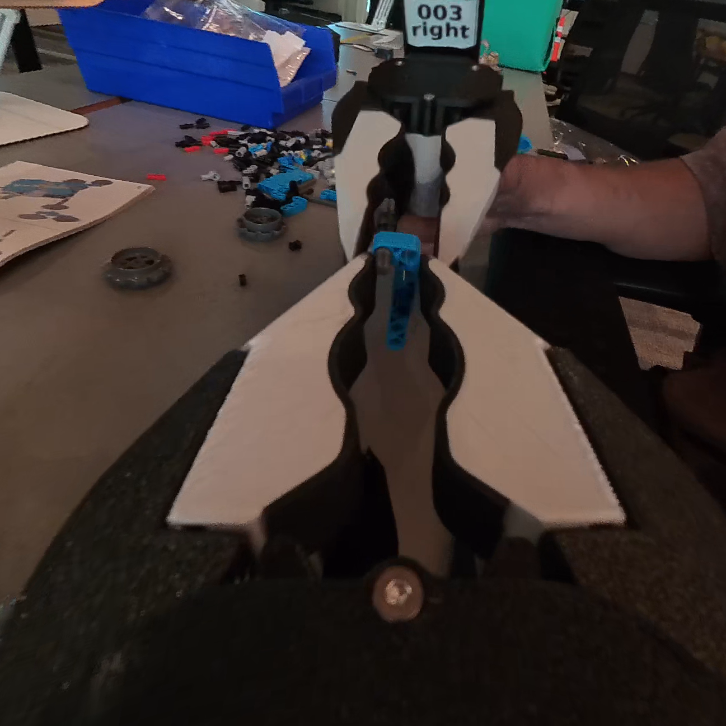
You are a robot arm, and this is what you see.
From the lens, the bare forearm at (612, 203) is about 31 centimeters away.
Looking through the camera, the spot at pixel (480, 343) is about 9 centimeters away.
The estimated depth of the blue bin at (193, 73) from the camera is 53 centimeters.
